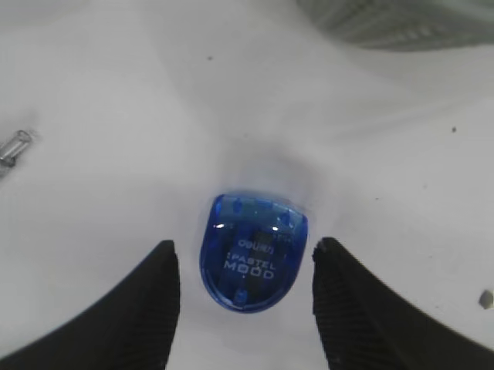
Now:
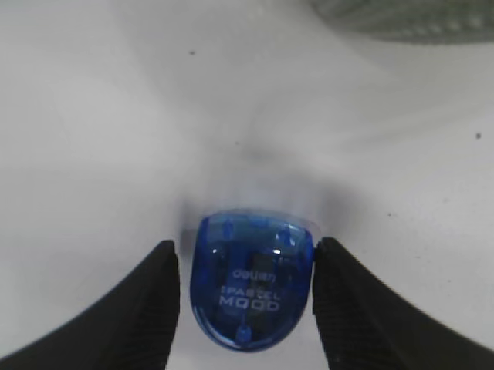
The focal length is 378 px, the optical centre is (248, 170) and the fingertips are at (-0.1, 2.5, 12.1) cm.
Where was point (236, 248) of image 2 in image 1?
[242, 225]
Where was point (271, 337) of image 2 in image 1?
[265, 301]
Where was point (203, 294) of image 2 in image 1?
[210, 259]
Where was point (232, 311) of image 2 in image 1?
[234, 275]
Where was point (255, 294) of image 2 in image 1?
[255, 262]
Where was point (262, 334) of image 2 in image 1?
[258, 298]
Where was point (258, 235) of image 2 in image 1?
[263, 216]
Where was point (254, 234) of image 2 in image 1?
[259, 214]
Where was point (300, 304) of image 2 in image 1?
[292, 275]
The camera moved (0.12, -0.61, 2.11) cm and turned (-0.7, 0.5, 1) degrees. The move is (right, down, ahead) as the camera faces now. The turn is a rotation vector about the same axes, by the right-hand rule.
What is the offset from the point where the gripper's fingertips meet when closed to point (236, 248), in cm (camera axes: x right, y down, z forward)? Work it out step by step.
Match in image 1: (242, 225)
Lens distortion: small
Corrected for the turn = (242, 225) rotated by (0.7, -0.5, -1) degrees = (240, 220)
Disparity in y = 220 - 248 = -28 px
Pixels from centre = 220 - 170 = 50 px
Depth = (focal length · move down - pixels from centre · move ahead) / disparity = (378 · (-0.61) - 50 · 2.11) / (-28) = (-230.58 - 105.5) / (-28) = -336.08 / (-28) = 12.0 cm
Right of the camera = (x - centre x) · depth / focal length = (236 - 248) · 12.0 / 378 = -0.4 cm
Down from the camera = (y - centre y) · depth / focal length = (248 - 170) · 12.0 / 378 = 2.5 cm
Offset = (right, down, depth) - fingertips = (-0.4, 2.5, 12.0) - (-0.1, 2.5, 12.1) = (-0.3, 0.0, -0.1) cm
Between the fingers? yes
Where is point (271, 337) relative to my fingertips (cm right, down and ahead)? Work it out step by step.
Match in image 1: (265, 301)
Lens distortion: small
Corrected for the turn = (265, 301) rotated by (0.7, -0.5, -1) degrees = (264, 296)
Disparity in y = 296 - 337 = -41 px
Pixels from centre = 296 - 170 = 126 px
Depth = (focal length · move down - pixels from centre · move ahead) / disparity = (378 · (-0.61) - 126 · 2.11) / (-41) = (-230.58 - 265.86) / (-41) = -496.44 / (-41) = 12.1 cm
Right of the camera = (x - centre x) · depth / focal length = (271 - 248) · 12.1 / 378 = 0.7 cm
Down from the camera = (y - centre y) · depth / focal length = (337 - 170) · 12.1 / 378 = 5.3 cm
Offset = (right, down, depth) - fingertips = (0.7, 5.3, 12.1) - (-0.1, 2.5, 12.1) = (0.8, 2.8, 0.0) cm
Between the fingers? no
